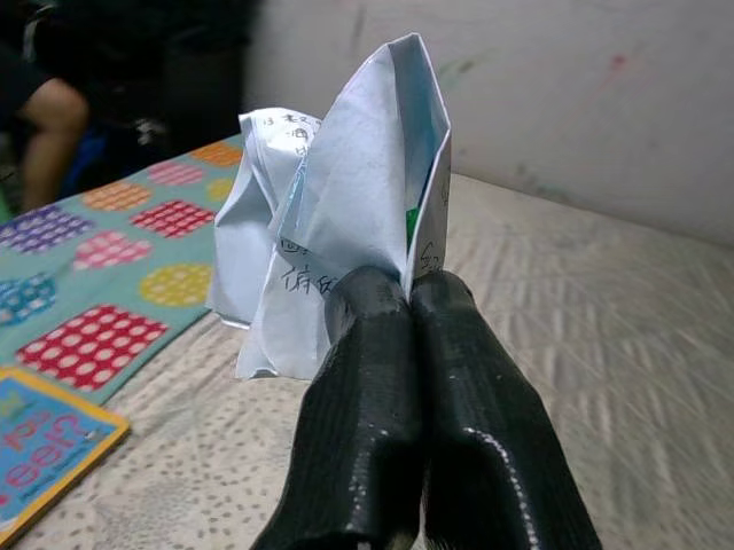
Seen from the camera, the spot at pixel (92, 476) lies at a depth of 47.3 centimeters.
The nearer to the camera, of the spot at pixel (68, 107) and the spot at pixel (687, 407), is the spot at pixel (687, 407).
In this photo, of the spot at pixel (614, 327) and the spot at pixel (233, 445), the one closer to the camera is the spot at pixel (233, 445).
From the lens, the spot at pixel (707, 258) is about 118.3 centimeters away.
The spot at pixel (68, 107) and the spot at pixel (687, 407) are 146.1 centimeters apart.
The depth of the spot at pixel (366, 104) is 10.7 centimeters.
